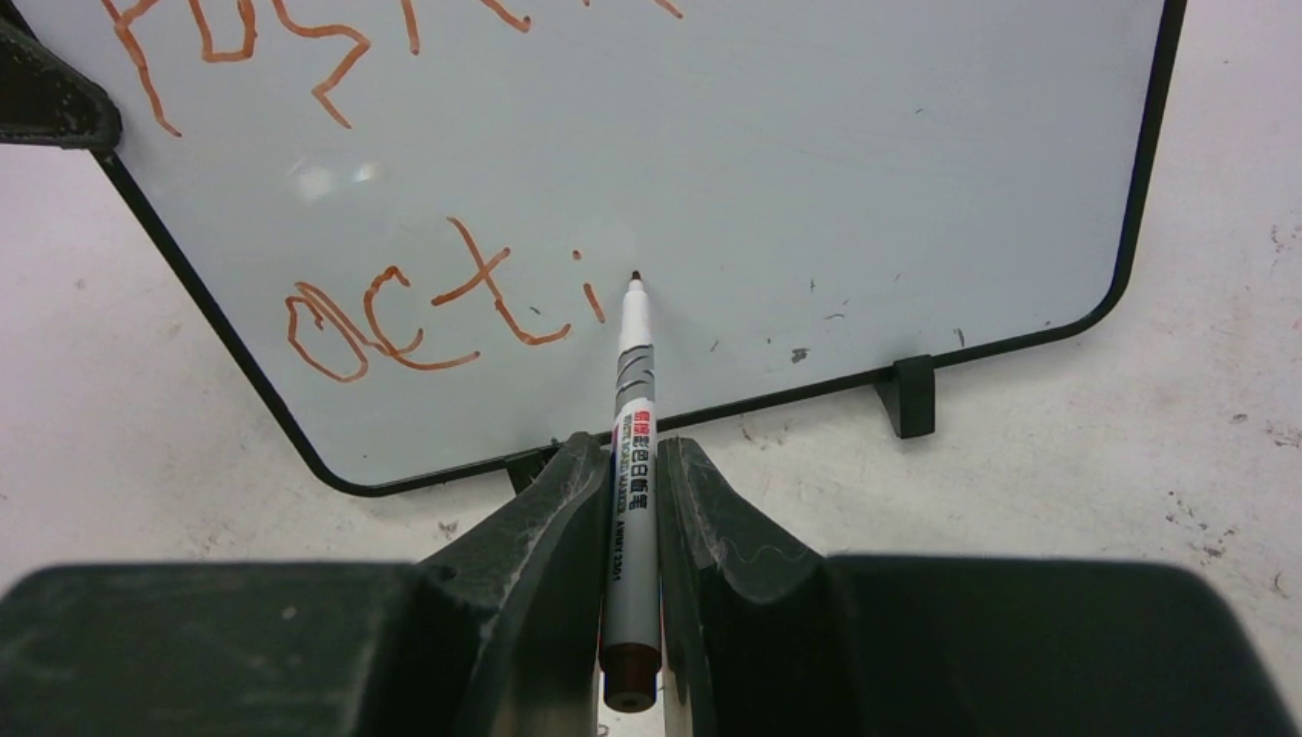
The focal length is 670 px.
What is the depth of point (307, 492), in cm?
28.4
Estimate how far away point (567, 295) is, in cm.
21.4
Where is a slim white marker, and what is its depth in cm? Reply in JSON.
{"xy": [633, 346], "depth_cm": 18.2}
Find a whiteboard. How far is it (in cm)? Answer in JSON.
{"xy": [860, 154], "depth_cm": 19.3}
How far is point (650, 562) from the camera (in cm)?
11.1
